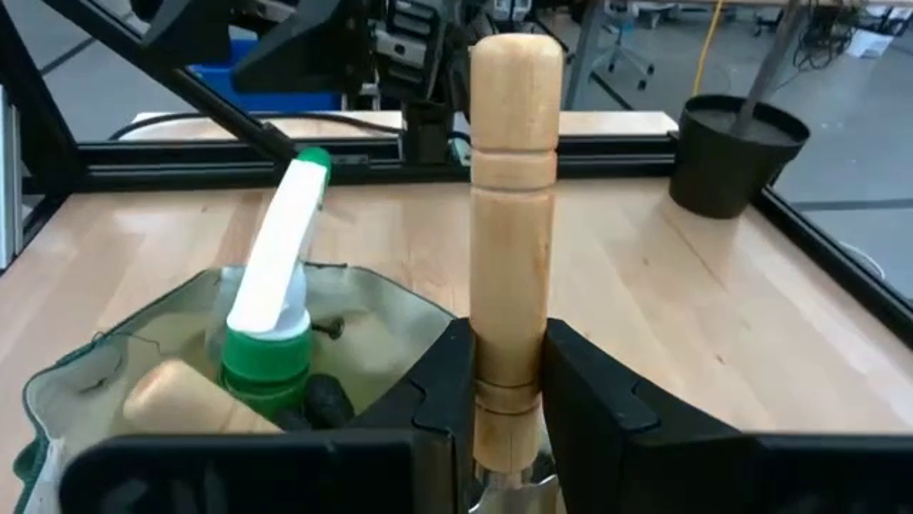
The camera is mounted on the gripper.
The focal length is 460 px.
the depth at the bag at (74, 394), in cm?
Roughly 14.3 centimetres

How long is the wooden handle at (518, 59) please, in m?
Roughly 0.092 metres

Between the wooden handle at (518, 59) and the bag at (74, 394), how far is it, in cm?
Roughly 16.5 centimetres

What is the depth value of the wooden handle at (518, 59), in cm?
Roughly 8.3 centimetres

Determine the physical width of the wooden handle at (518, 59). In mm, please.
Roughly 16 millimetres

